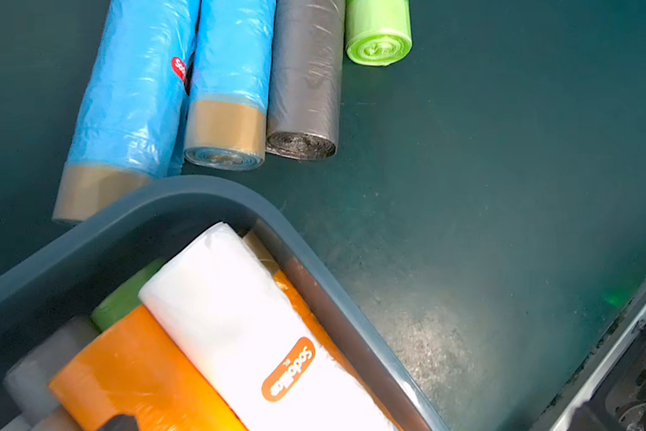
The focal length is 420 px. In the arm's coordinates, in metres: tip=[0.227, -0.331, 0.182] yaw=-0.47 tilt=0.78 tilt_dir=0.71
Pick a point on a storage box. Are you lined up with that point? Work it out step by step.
Storage box: at (171, 194)
Where the gripper would land if it went straight down: (277, 359)
Offset right in the image ≈ -0.045 m
Offset up in the image ≈ 0.061 m
Image right, in the arm's axes = (cos(yaw), sin(yaw)) = (cos(-0.47), sin(-0.47)) = (0.892, -0.453)
Image up, in the arm's axes = (-sin(yaw), cos(yaw)) = (0.453, 0.892)
Move = offset right × image right + offset up × image up = -0.045 × (0.892, -0.453) + 0.061 × (0.453, 0.892) = (-0.013, 0.075) m
New position = tip + move = (0.227, -0.331) + (-0.013, 0.075) = (0.214, -0.256) m
Length of the move = √((-0.013)² + 0.075²) = 0.076 m
Lined up (within 0.02 m)? 0.076 ≥ 0.02, so no
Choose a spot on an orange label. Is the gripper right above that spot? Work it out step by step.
Orange label: at (289, 370)
Where the gripper would land if it went straight down: (277, 359)
Offset right in the image ≈ 0.005 m
Offset up in the image ≈ -0.004 m
Image right, in the arm's axes = (cos(yaw), sin(yaw)) = (cos(-0.47), sin(-0.47)) = (0.892, -0.453)
Image up, in the arm's axes = (-sin(yaw), cos(yaw)) = (0.453, 0.892)
Move = offset right × image right + offset up × image up = 0.005 × (0.892, -0.453) + (-0.004) × (0.453, 0.892) = (0.003, -0.006) m
New position = tip + move = (0.227, -0.331) + (0.003, -0.006) = (0.230, -0.337) m
Length of the move = √(0.003² + (-0.006)²) = 0.007 m
Lined up (within 0.02 m)? 0.007 < 0.02, so yes
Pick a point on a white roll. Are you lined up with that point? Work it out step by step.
White roll: at (230, 307)
Where the gripper would land if it went straight down: (277, 359)
Offset right in the image ≈ -0.019 m
Offset up in the image ≈ 0.018 m
Image right, in the arm's axes = (cos(yaw), sin(yaw)) = (cos(-0.47), sin(-0.47)) = (0.892, -0.453)
Image up, in the arm's axes = (-sin(yaw), cos(yaw)) = (0.453, 0.892)
Move = offset right × image right + offset up × image up = -0.019 × (0.892, -0.453) + 0.018 × (0.453, 0.892) = (-0.009, 0.025) m
New position = tip + move = (0.227, -0.331) + (-0.009, 0.025) = (0.218, -0.306) m
Length of the move = √((-0.009)² + 0.025²) = 0.027 m
Lined up (within 0.02 m)? 0.027 ≥ 0.02, so no
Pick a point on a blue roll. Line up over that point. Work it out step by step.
Blue roll: at (139, 53)
Where the gripper would land if it went straight down: (277, 359)
Offset right in the image ≈ -0.069 m
Offset up in the image ≈ 0.139 m
Image right, in the arm's axes = (cos(yaw), sin(yaw)) = (cos(-0.47), sin(-0.47)) = (0.892, -0.453)
Image up, in the arm's axes = (-sin(yaw), cos(yaw)) = (0.453, 0.892)
Move = offset right × image right + offset up × image up = -0.069 × (0.892, -0.453) + 0.139 × (0.453, 0.892) = (0.001, 0.155) m
New position = tip + move = (0.227, -0.331) + (0.001, 0.155) = (0.228, -0.176) m
Length of the move = √(0.001² + 0.155²) = 0.155 m
Lined up before moving (within 0.02 m)? 0.155 ≥ 0.02, so no
